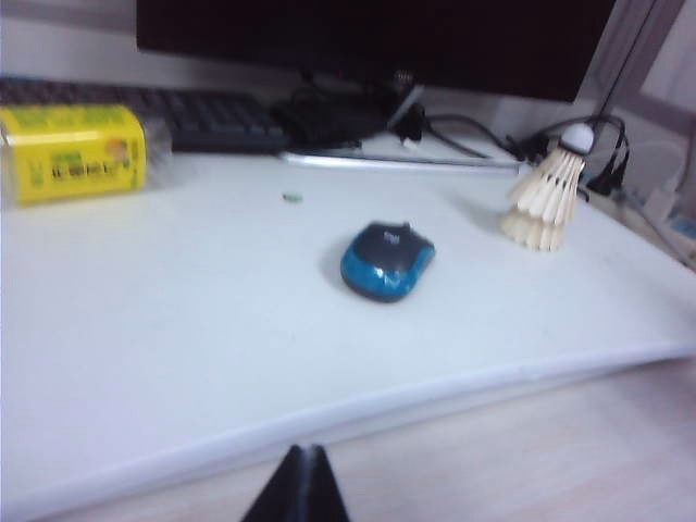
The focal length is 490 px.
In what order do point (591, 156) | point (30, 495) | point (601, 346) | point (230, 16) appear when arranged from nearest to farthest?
point (30, 495)
point (601, 346)
point (230, 16)
point (591, 156)

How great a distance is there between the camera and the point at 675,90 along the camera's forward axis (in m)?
0.758

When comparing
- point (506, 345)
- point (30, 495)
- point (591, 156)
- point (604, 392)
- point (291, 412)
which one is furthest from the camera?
point (591, 156)

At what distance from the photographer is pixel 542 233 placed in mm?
461

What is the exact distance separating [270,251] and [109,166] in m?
0.129

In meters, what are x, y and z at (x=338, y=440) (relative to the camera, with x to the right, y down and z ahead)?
(-0.011, 0.108, 0.300)

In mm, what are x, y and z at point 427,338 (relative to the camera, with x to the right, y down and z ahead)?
(46, 50, 320)

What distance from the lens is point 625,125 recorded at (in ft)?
2.716

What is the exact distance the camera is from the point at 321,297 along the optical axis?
1.089 feet

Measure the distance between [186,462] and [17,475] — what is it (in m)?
0.064

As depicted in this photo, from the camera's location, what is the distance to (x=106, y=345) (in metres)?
0.258

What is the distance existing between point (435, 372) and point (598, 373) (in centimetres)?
19.2

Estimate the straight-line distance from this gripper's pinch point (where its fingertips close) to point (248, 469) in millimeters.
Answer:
206

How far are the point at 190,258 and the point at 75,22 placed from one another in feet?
1.057

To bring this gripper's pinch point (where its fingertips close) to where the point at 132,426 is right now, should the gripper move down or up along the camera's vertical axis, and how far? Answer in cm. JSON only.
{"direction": "down", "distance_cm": 3.6}

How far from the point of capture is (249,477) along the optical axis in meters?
0.275

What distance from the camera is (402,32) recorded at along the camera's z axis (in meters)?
0.525

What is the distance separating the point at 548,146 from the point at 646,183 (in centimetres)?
15.5

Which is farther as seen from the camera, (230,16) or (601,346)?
(230,16)

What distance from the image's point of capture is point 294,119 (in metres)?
0.538

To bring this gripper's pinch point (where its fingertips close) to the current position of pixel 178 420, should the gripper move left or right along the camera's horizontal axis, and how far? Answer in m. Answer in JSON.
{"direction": "left", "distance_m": 0.074}

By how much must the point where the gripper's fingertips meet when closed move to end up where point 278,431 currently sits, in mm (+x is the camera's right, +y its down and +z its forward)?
(-29, 45, 147)

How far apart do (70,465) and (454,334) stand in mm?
225

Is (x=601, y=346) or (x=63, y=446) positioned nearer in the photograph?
(x=63, y=446)

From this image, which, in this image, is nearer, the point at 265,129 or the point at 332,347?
the point at 332,347

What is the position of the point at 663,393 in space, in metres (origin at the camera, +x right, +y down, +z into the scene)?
(0.260, 0.111, 0.420)

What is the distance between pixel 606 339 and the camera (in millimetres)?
366
